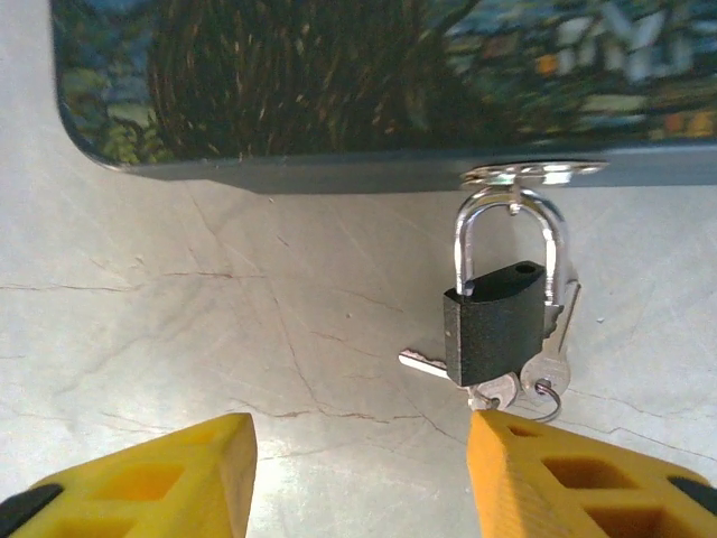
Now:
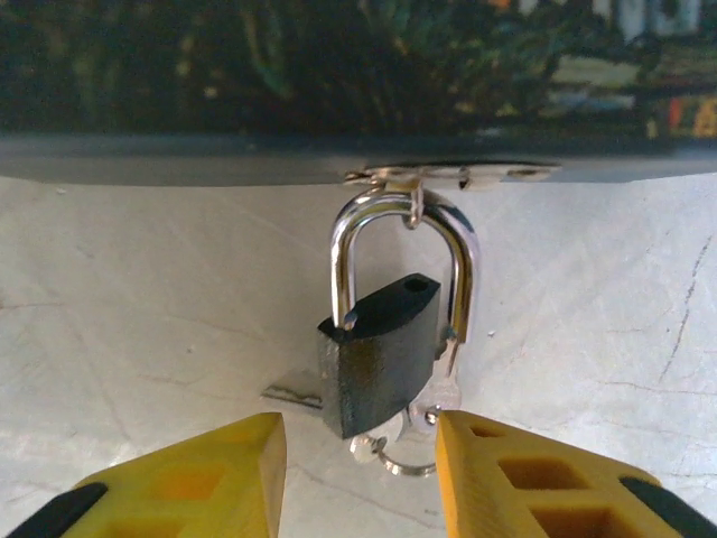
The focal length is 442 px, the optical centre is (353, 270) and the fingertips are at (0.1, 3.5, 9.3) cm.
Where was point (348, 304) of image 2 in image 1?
[466, 272]
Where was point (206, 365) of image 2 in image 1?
[359, 328]
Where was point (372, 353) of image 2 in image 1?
[485, 315]
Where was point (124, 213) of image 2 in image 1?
[310, 215]
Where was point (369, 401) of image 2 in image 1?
[482, 356]
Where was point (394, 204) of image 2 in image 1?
[499, 197]
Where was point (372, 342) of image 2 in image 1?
[485, 306]
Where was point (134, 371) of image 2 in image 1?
[310, 328]
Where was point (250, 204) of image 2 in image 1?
[396, 208]
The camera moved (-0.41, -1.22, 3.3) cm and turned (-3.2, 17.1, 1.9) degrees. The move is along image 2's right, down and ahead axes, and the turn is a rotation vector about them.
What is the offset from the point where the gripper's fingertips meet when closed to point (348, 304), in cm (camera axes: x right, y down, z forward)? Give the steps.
Same point in image 1: (466, 272)
Lens distortion: small
With the camera's turn undone = (466, 272) rotated by (3.2, -17.1, -1.9) degrees = (331, 246)
Parallax in y = 246 − 304 = -58 px
Pixels from centre = 246 − 270 = -24 px
Depth = (focal length × move down − pixels from centre × move ahead) / parallax = (442 × (-1.22) − (-24) × 3.3) / (-58) = (-539.24 − (-79.2)) / (-58) = -460.04 / (-58) = 7.9 cm
Right of the camera = (x − centre x) × depth / focal length = (348 − 353) × 7.9 / 442 = -0.1 cm
Down from the camera = (y − centre y) × depth / focal length = (304 − 270) × 7.9 / 442 = 0.6 cm
From the fingertips = (right, down, depth) − fingertips = (-0.1, 0.6, 7.9) − (0.1, 3.5, 9.3) = (-0.2, -2.9, -1.4) cm
Between the fingers? no
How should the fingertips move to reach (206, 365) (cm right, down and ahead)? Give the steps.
Same point in image 1: (359, 328)
Lens distortion: small
With the camera's turn undone = (359, 328) rotated by (3.2, -17.1, -1.9) degrees = (226, 307)
Parallax in y = 307 − 365 = -58 px
Pixels from centre = 307 − 270 = 37 px
Depth = (focal length × move down − pixels from centre × move ahead) / parallax = (442 × (-1.22) − 37 × 3.3) / (-58) = (-539.24 − 122.1) / (-58) = -661.34 / (-58) = 11.4 cm
Right of the camera = (x − centre x) × depth / focal length = (206 − 353) × 11.4 / 442 = -3.8 cm
Down from the camera = (y − centre y) × depth / focal length = (365 − 270) × 11.4 / 442 = 2.5 cm
From the fingertips = (right, down, depth) − fingertips = (-3.8, 2.5, 11.4) − (0.1, 3.5, 9.3) = (-3.9, -1.0, 2.1) cm
Between the fingers? no
